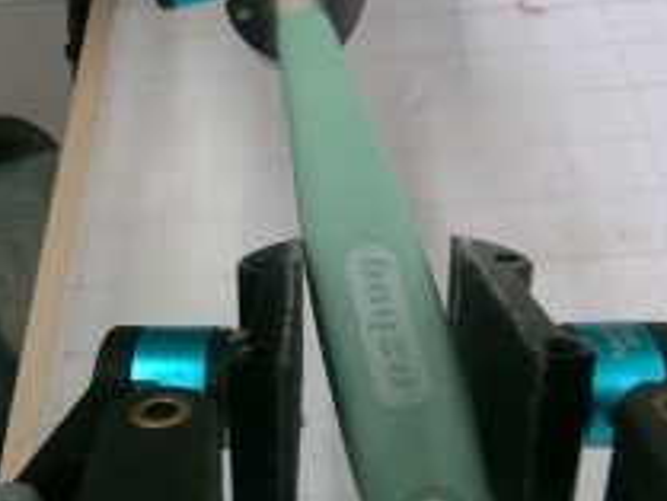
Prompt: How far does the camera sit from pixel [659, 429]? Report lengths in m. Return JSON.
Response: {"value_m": 0.064}

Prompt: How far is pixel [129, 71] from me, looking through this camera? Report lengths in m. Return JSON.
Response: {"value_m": 0.237}

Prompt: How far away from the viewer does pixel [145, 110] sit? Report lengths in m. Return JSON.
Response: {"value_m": 0.227}

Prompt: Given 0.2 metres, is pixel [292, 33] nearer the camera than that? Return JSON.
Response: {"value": true}

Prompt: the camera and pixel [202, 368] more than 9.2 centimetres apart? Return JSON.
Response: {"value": false}

